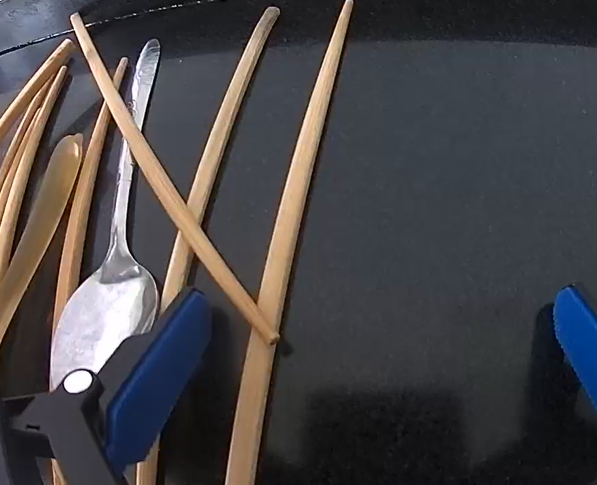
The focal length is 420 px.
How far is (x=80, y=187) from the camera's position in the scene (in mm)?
159

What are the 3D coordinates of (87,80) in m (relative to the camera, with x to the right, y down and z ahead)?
(-0.119, -0.081, 0.196)

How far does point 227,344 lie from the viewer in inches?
4.93

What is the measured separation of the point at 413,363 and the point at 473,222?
0.050 metres

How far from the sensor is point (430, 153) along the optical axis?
0.461 ft

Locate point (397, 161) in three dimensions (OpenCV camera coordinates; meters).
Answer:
(0.034, -0.028, 0.142)

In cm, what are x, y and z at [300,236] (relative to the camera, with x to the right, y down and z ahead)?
(0.1, -0.2, 13.5)

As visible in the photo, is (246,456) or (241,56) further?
(241,56)

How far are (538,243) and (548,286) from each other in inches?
0.59

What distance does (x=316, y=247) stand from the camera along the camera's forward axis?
0.133m

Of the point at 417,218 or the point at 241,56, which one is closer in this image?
the point at 417,218

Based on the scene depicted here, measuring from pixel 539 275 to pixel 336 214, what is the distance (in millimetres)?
68

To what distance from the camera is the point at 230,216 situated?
0.470ft

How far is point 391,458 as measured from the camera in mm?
102

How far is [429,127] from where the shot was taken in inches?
5.75

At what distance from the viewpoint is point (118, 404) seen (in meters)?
0.077

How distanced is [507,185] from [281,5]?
0.147 metres

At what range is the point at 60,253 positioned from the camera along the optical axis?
15.4cm

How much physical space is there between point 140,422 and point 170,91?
0.145 meters

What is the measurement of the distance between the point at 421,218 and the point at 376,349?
4.5 centimetres
